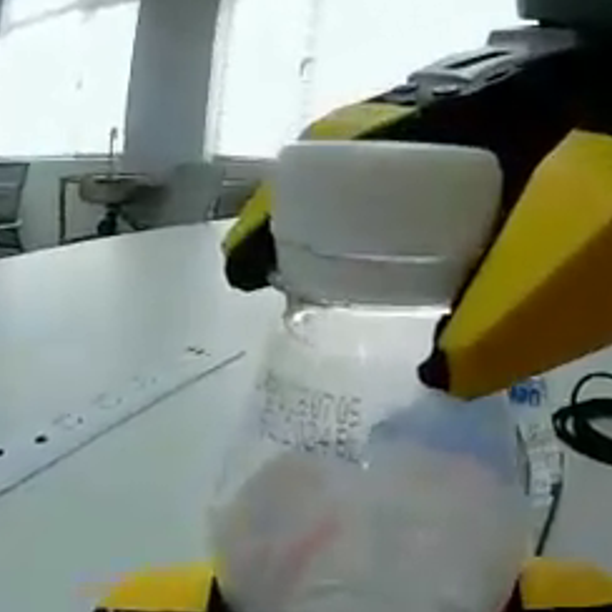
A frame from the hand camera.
1. If the picture were mirrored top-to-bottom, would the bottle at (367, 538) then sit nearer the top edge than the white cap at (367, 219)?
[a] yes
[b] no
a
2. Which is nearer to bumping into the bottom border of the picture: the power strip or the white cap at (367, 219)?
[a] the power strip
[b] the white cap
a
3. If columns are counted from the image's left edge, is the power strip's column number minus the white cap at (367, 219)'s negative or positive?
[a] negative
[b] positive
a
4. In pixel coordinates, is x of the power strip minus x of the bottle at (367, 538) positive or negative?
[a] positive
[b] negative
b
